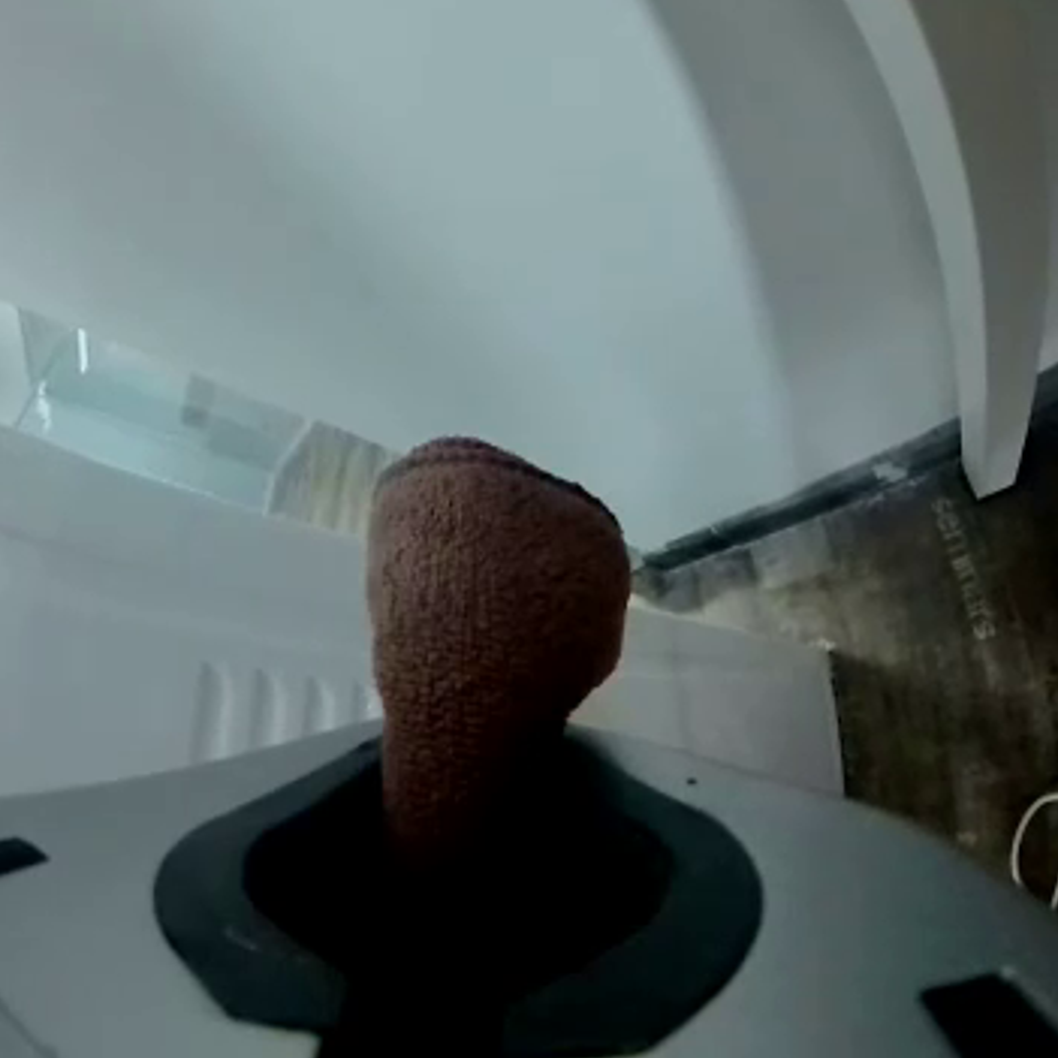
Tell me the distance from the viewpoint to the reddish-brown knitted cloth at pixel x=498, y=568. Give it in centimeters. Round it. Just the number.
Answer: 7
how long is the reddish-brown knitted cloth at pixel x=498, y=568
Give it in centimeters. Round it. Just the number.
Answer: 6
